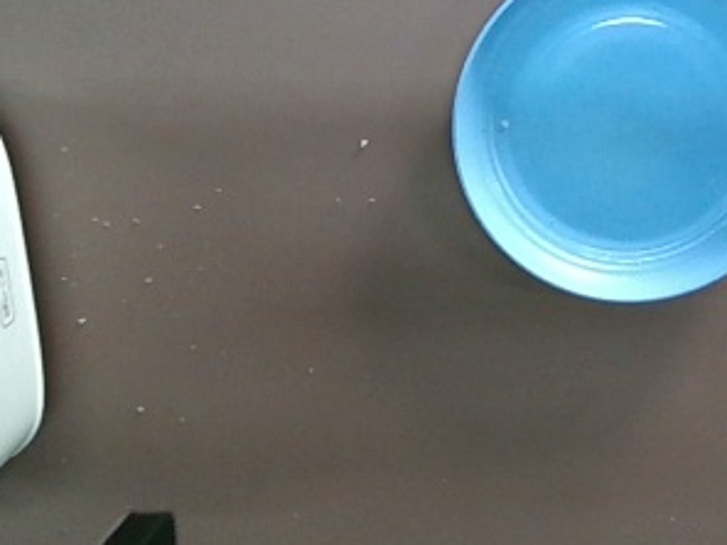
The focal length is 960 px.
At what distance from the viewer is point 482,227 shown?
525 mm

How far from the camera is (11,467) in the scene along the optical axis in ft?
2.081

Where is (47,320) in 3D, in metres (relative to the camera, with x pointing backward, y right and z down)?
(-0.599, -0.181, 0.026)

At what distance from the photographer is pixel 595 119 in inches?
20.21

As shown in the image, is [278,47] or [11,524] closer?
[278,47]

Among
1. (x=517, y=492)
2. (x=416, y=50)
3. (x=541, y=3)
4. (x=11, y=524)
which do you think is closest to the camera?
(x=541, y=3)

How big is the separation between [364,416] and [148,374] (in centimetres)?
13.1

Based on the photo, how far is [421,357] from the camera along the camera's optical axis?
0.580 meters

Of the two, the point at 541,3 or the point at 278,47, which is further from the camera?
the point at 278,47

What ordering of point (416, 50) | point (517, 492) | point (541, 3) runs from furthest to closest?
point (517, 492) > point (416, 50) > point (541, 3)

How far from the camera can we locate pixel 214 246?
572 mm

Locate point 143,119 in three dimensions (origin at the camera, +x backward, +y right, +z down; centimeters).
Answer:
(-55.2, -12.1, -8.7)

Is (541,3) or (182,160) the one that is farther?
(182,160)

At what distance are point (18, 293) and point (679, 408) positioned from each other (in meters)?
0.387

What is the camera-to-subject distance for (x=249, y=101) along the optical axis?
1.777 feet

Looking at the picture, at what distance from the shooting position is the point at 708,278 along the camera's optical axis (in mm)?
516

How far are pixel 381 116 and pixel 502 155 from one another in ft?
0.234

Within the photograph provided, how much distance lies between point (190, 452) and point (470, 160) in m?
0.254

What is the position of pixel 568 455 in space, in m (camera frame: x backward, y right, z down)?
(-0.590, 0.127, 0.113)

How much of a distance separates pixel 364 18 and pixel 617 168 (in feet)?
0.537

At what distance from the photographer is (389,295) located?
0.570m

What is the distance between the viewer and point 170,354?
598 millimetres

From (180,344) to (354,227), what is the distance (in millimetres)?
128
